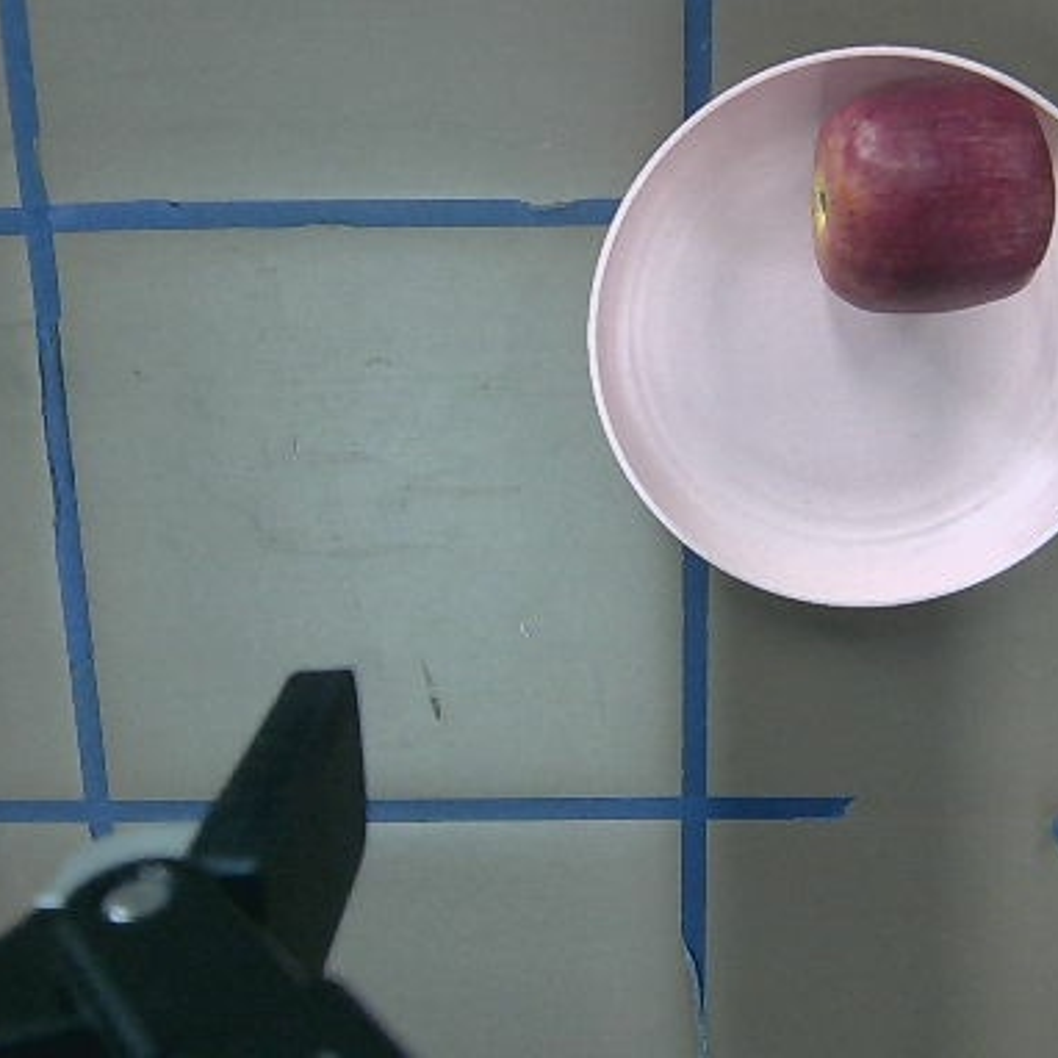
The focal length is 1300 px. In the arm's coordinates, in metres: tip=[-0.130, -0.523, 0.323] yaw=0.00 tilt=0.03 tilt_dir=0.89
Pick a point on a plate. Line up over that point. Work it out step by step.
Plate: pixel (854, 450)
Going straight down, the gripper lands at: (690, 338)
Error right in the image ~ 0.059 m
Error up in the image ~ -0.043 m
Image right, in the arm's axes = (cos(yaw), sin(yaw)) = (cos(0.00), sin(0.00)) = (1.000, 0.000)
Image up, in the arm's axes = (-sin(yaw), cos(yaw)) = (0.000, 1.000)
Move = error right * image right + error up * image up = 0.059 * (1.000, 0.000) + (-0.043) * (0.000, 1.000) = (0.059, -0.043) m
Goal = tip + move = (-0.130, -0.523) + (0.059, -0.043) = (-0.071, -0.566) m
Length of the move = sqrt(0.059**2 + (-0.043)**2) = 0.073 m
Lined up to begin with (within 0.02 m)? 0.073 >= 0.02, so no
